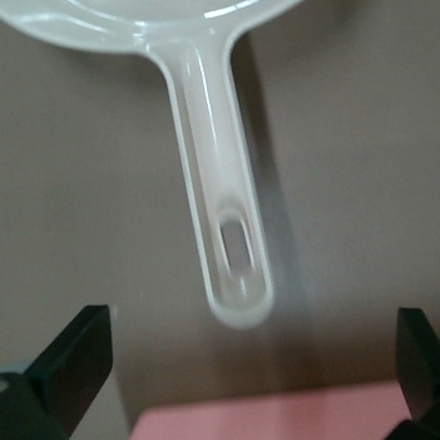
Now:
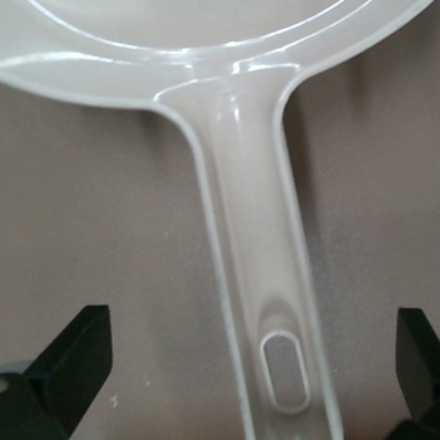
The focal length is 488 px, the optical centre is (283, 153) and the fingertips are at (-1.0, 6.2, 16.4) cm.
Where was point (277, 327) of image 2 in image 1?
[229, 212]
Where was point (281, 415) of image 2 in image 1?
[232, 276]
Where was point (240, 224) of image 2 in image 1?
[203, 138]
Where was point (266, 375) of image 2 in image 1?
[222, 249]
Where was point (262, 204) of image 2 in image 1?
[217, 123]
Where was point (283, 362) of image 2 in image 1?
[234, 239]
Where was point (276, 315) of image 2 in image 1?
[229, 205]
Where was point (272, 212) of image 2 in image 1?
[225, 129]
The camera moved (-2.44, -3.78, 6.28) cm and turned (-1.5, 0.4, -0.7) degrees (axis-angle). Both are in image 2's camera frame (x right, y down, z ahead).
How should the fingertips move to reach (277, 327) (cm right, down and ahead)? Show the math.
Match in image 1: (229, 212)
Lens distortion: small
With the camera's turn undone = (229, 212) rotated by (1.5, -0.4, 0.7) degrees = (225, 198)
Disparity in y = 198 − 327 = -129 px
Pixels from centre = 198 − 153 = 45 px
Depth = (focal length × move down − pixels from centre × move ahead) / disparity = (488 × (-3.78) − 45 × 6.28) / (-129) = (-1844.64 − 282.6) / (-129) = -2127.24 / (-129) = 16.5 cm
Right of the camera = (x − centre x) × depth / focal length = (277 − 283) × 16.5 / 488 = -0.2 cm
Down from the camera = (y − centre y) × depth / focal length = (327 − 153) × 16.5 / 488 = 5.9 cm
From the fingertips = (right, down, depth) − fingertips = (-0.2, 5.9, 16.5) − (-1.0, 6.2, 16.4) = (0.8, -0.3, 0.1) cm
Is that point where the fingertips would close? yes
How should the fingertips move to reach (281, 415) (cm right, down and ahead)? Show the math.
Match in image 1: (232, 276)
Lens distortion: small
With the camera's turn undone = (232, 276) rotated by (1.5, -0.4, 0.7) degrees = (227, 262)
Disparity in y = 262 − 415 = -153 px
Pixels from centre = 262 − 153 = 109 px
Depth = (focal length × move down − pixels from centre × move ahead) / disparity = (488 × (-3.78) − 109 × 6.28) / (-153) = (-1844.64 − 684.52) / (-153) = -2529.16 / (-153) = 16.5 cm
Right of the camera = (x − centre x) × depth / focal length = (281 − 283) × 16.5 / 488 = -0.1 cm
Down from the camera = (y − centre y) × depth / focal length = (415 − 153) × 16.5 / 488 = 8.9 cm
From the fingertips = (right, down, depth) − fingertips = (-0.1, 8.9, 16.5) − (-1.0, 6.2, 16.4) = (0.9, 2.7, 0.1) cm
Is that point where the fingertips would close? no
